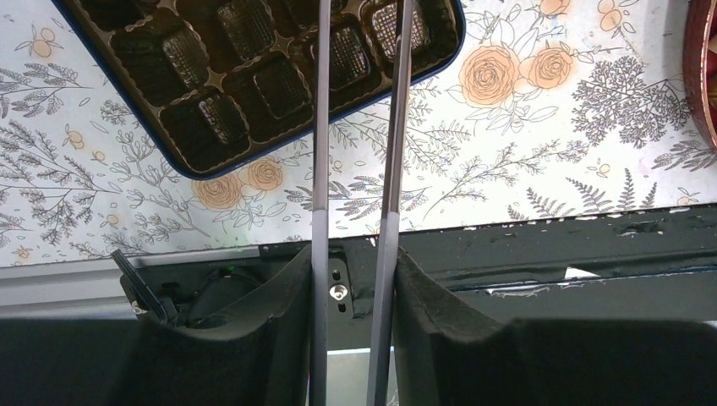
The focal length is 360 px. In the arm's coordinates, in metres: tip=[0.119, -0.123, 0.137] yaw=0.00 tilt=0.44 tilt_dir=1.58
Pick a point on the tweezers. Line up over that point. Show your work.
Tweezers: pixel (380, 357)
Where the gripper would land: (358, 157)
Offset right in the picture ~ 0.009 m
Offset up in the picture ~ -0.011 m
Picture right, in the arm's axes = (cos(yaw), sin(yaw)) = (cos(0.00), sin(0.00)) = (1.000, 0.000)
Picture up, in the arm's axes = (-sin(yaw), cos(yaw)) = (0.000, 1.000)
Move = offset right * picture right + offset up * picture up = 0.009 * (1.000, 0.000) + (-0.011) * (0.000, 1.000) = (0.009, -0.011) m
Goal = tip + move = (0.119, -0.123) + (0.009, -0.011) = (0.128, -0.134) m
Length of the move = sqrt(0.009**2 + (-0.011)**2) = 0.014 m
Lined up before moving (within 0.02 m)? 0.014 < 0.02, so yes
